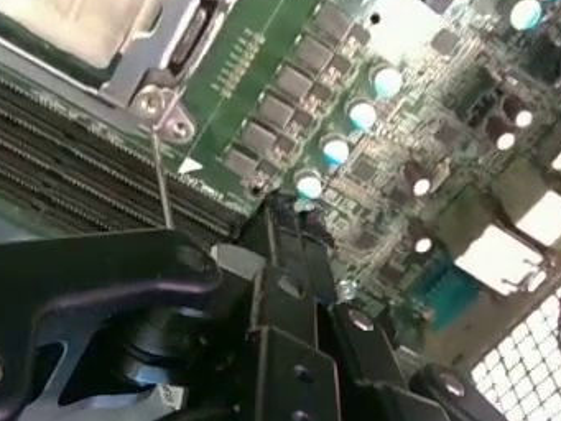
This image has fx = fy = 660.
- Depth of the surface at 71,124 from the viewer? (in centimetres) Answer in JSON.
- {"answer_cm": 21.1}
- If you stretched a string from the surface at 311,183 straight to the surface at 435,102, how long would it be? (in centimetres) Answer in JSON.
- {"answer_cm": 4.5}
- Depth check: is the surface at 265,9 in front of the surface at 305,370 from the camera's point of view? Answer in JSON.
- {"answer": false}
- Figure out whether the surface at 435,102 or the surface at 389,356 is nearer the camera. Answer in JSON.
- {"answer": "surface at 389,356"}
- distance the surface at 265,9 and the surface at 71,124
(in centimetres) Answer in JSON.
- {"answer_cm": 7.2}
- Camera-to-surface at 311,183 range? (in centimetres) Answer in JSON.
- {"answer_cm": 21.4}
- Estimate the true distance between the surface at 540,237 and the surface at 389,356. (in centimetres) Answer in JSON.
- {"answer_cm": 10.4}
